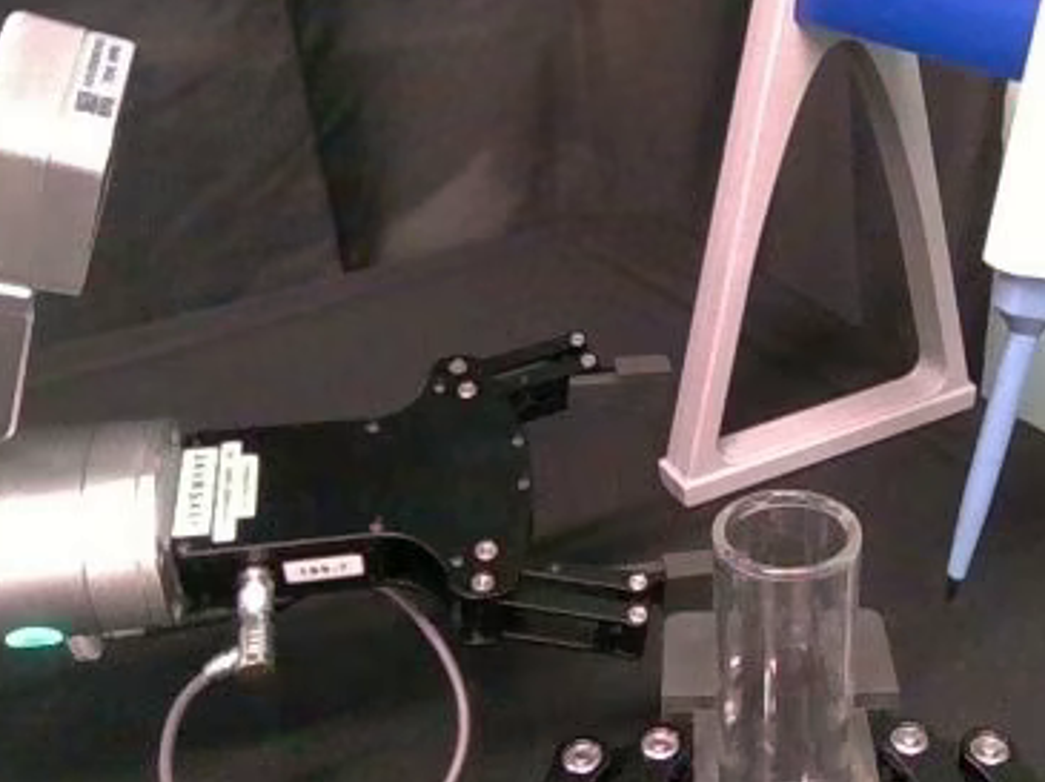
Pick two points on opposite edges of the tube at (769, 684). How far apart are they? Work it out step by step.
Actual size: about 1.6 cm
Endpoints: (720, 684), (851, 684)
Apparent size = 851 - 720 = 131 px
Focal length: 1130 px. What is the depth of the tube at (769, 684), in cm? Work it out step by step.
Depth = focal length * actual size / apparent size = 1130 * 1.6 / 131 = 13.8 cm
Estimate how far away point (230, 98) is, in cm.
68.3
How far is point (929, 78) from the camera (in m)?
0.874
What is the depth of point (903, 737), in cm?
14.2
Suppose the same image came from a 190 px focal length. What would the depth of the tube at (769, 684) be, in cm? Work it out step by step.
Depth = focal length * actual size / apparent size = 190 * 1.6 / 131 = 2.3 cm
